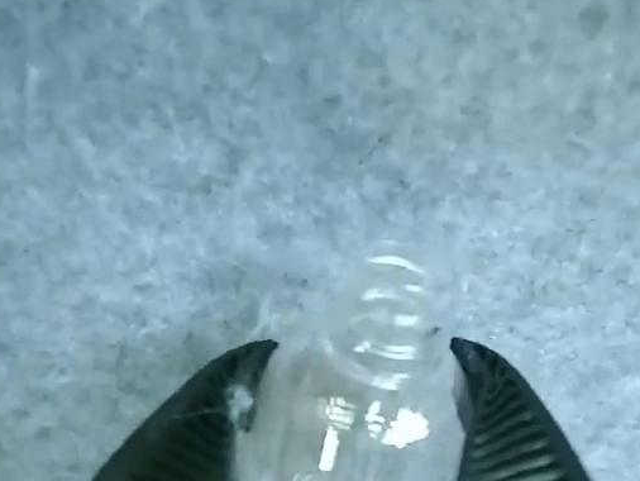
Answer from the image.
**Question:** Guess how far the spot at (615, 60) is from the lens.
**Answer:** About 11.9 cm.

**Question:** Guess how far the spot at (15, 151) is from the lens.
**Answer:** About 12.9 cm.

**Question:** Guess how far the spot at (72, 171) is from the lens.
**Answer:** About 13.0 cm.

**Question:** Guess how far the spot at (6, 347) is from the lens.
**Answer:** About 14.4 cm.

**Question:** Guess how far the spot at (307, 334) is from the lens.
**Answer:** About 13.8 cm.

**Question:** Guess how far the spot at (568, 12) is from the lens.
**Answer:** About 11.7 cm.

